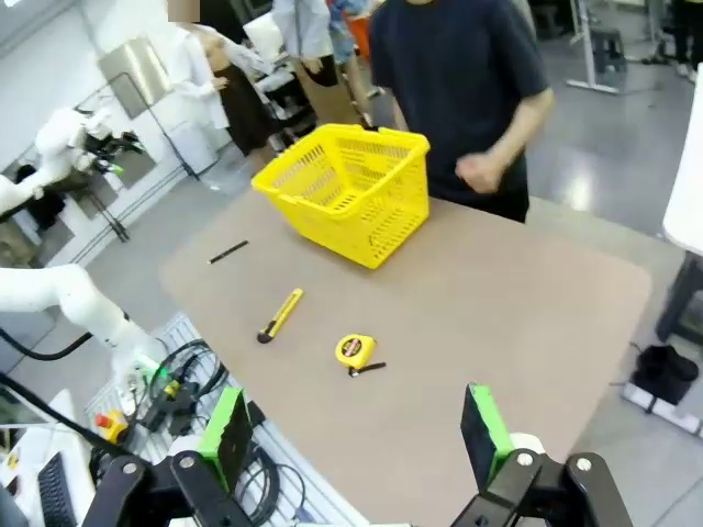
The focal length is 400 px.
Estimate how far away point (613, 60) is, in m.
2.84
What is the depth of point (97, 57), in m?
3.07
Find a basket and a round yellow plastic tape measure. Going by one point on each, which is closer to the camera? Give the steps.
Basket: pixel (347, 186), depth: about 103.8 cm
Round yellow plastic tape measure: pixel (355, 348), depth: about 68.1 cm
Compare the depths: 68.1 < 103.8
Answer: round yellow plastic tape measure
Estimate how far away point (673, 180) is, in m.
1.77
